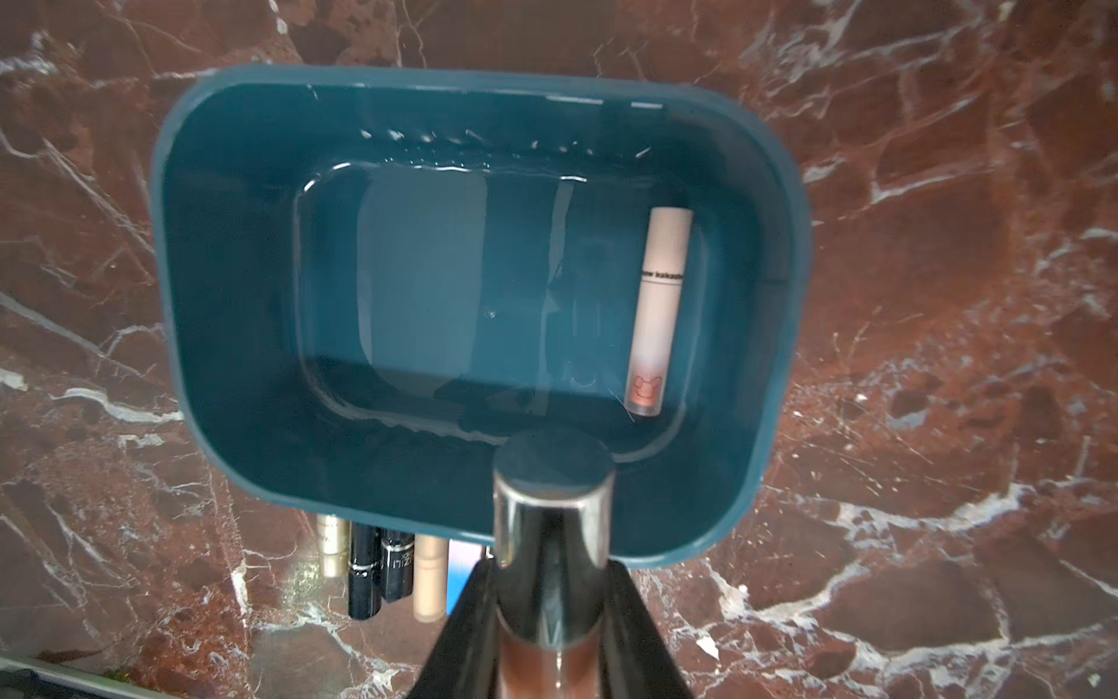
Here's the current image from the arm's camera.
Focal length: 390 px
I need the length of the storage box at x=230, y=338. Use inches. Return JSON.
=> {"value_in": 9.6}
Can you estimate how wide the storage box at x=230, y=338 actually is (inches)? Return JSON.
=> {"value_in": 6.5}
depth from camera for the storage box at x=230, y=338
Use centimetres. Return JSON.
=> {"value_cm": 18.8}
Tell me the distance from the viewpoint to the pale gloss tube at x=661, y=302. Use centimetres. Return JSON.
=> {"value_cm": 18.1}
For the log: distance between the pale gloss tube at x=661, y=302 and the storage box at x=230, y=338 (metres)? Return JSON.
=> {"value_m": 0.206}
